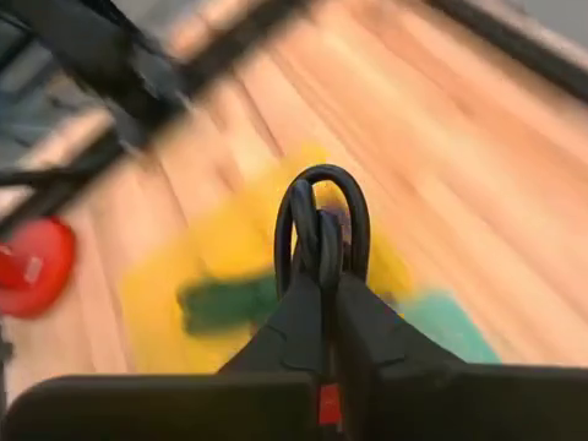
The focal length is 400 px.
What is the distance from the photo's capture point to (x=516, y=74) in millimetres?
393

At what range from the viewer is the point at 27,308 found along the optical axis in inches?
20.73

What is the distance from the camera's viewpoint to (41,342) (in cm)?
51.9

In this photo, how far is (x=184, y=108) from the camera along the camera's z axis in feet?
1.884

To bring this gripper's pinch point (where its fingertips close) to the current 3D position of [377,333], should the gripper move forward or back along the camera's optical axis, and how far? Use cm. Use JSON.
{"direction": "back", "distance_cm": 3.8}

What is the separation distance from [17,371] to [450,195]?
0.581 m

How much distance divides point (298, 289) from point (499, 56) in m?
0.420

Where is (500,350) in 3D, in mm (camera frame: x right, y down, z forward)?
(160, 101, 310)

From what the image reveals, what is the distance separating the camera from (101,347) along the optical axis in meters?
0.472

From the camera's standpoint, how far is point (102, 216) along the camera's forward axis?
56.8 centimetres

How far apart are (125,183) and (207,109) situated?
0.529 feet

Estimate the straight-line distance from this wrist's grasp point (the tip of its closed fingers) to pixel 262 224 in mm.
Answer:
340

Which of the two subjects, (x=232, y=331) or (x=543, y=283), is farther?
(x=232, y=331)

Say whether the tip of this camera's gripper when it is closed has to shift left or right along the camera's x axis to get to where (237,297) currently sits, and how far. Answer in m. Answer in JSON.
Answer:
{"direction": "left", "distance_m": 0.063}

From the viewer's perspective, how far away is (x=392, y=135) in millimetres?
424

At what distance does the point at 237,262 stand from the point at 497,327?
25.9 centimetres

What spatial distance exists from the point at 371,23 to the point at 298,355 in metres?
0.520

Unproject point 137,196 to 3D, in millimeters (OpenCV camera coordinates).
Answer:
(-220, -34, 552)

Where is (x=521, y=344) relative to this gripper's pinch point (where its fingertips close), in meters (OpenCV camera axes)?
(0.166, 0.076, 0.196)

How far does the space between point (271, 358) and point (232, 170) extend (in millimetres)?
451

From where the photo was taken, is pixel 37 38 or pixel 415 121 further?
pixel 37 38

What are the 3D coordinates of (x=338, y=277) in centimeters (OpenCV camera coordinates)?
(1.1, 1.4, 10.0)

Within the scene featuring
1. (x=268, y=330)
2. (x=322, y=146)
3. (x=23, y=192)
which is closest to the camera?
(x=268, y=330)

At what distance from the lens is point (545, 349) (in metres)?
0.298

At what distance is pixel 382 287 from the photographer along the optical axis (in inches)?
14.32

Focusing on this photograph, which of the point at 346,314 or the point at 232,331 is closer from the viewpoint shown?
the point at 346,314

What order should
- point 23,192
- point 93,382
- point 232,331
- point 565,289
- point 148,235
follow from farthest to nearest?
point 23,192
point 148,235
point 232,331
point 565,289
point 93,382
